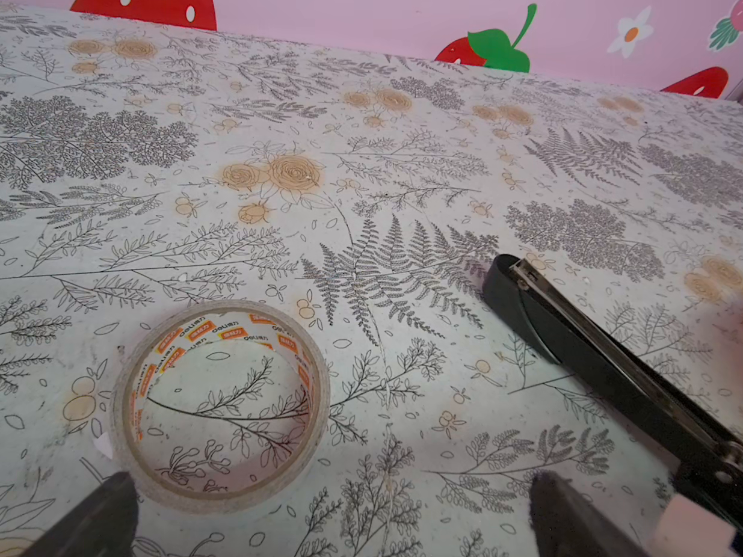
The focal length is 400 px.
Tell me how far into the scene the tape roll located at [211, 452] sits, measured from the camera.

Roughly 0.181 m

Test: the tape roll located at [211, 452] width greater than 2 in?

Yes

